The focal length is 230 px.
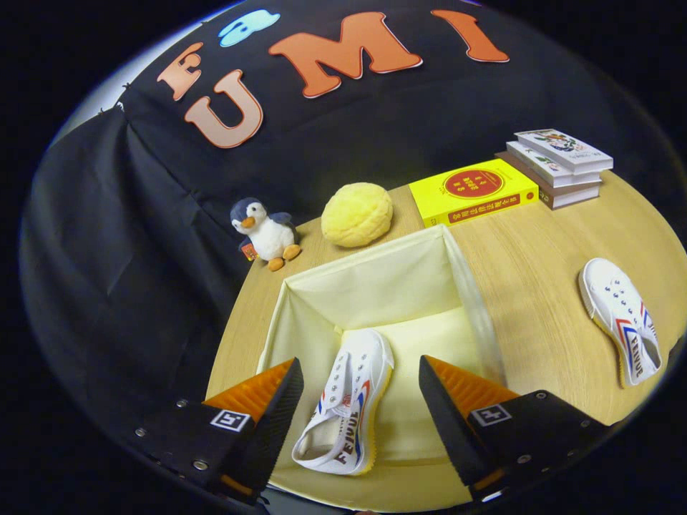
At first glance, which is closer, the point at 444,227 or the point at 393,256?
the point at 444,227

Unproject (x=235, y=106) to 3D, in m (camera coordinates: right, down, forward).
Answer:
(-0.369, -0.579, 0.557)

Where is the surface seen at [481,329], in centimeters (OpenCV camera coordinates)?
(8.9, 5.3, 12.7)

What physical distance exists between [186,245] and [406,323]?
38.58 inches

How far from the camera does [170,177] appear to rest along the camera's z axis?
0.774 m

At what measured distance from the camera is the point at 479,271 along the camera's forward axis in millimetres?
329

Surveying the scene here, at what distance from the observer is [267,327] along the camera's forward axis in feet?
1.607

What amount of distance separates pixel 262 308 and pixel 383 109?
0.710 meters

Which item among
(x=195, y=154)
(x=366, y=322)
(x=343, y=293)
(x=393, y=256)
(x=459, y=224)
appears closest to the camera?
(x=393, y=256)

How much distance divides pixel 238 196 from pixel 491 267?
0.908 m

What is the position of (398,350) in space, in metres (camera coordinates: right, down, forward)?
(0.074, 0.145, 0.291)

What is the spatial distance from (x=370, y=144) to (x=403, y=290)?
58.6 cm

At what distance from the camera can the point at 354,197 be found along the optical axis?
463 mm

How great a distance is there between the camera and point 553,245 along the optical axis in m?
0.273

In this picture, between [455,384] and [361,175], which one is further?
[361,175]

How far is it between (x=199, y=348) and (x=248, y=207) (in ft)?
2.453

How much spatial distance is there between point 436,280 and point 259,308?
1.536ft

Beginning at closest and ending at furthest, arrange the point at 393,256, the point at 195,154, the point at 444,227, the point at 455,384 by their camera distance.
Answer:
1. the point at 455,384
2. the point at 444,227
3. the point at 393,256
4. the point at 195,154

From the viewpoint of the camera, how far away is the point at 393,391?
248 millimetres

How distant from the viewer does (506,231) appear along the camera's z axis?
0.352 meters

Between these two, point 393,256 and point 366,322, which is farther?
point 366,322

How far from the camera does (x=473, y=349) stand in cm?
23.7

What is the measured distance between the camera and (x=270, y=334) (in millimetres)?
218
